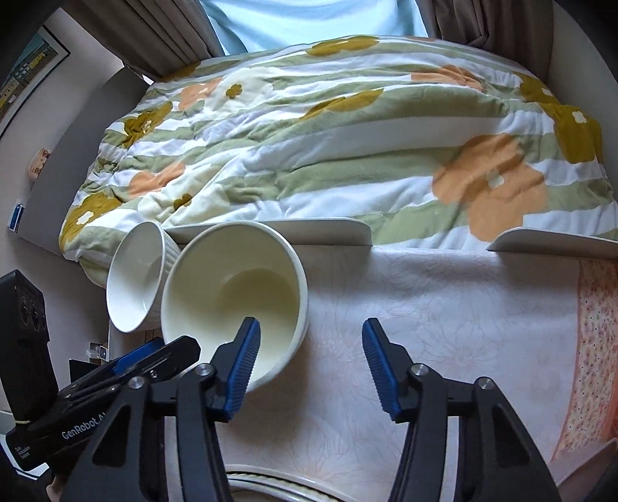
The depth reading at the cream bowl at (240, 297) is 0.185 meters.
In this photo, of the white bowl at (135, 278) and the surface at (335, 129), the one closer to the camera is the white bowl at (135, 278).
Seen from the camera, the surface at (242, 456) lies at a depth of 0.152 meters.
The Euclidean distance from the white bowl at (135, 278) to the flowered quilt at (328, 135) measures 0.407 meters.
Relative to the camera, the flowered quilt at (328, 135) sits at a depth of 0.413 meters.
